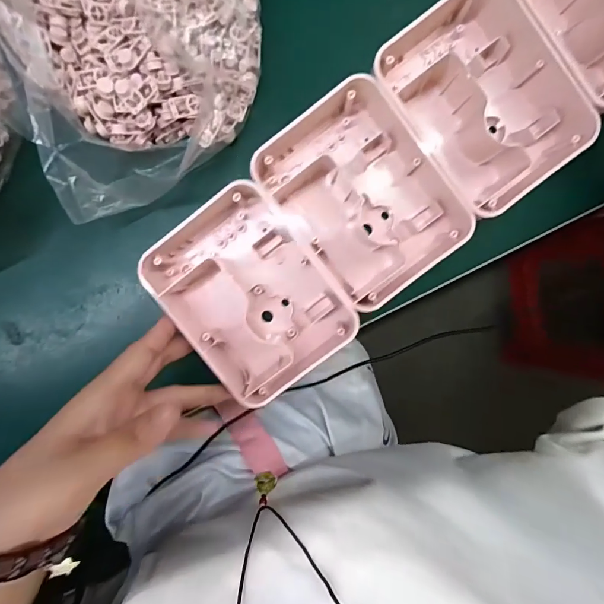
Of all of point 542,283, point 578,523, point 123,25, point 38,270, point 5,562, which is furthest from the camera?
point 542,283

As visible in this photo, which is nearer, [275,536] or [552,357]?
[275,536]

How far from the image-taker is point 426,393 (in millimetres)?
856

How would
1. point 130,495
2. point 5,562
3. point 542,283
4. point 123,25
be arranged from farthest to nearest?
point 542,283 → point 130,495 → point 123,25 → point 5,562

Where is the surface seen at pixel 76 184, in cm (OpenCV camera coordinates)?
(-14.3, -7.5, 24.2)

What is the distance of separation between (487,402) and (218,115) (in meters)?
0.774

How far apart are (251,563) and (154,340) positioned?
5.80 inches

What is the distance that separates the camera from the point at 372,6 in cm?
34.4

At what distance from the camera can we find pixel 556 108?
256mm

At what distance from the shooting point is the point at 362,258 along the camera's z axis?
0.282 metres

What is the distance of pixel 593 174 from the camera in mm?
281

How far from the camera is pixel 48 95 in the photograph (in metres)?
0.246

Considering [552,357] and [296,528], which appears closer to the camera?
[296,528]

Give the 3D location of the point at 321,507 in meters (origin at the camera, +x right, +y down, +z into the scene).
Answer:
(0.013, 0.142, 0.264)

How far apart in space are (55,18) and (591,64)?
0.365m

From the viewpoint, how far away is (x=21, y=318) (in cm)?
29.2

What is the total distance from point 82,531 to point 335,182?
272 mm

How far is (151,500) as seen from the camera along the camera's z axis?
0.384 metres

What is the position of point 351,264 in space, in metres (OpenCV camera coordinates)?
(0.037, -0.027, 0.283)

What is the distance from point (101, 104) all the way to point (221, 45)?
0.087 meters

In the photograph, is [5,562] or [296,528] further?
[296,528]

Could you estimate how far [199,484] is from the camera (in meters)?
0.367
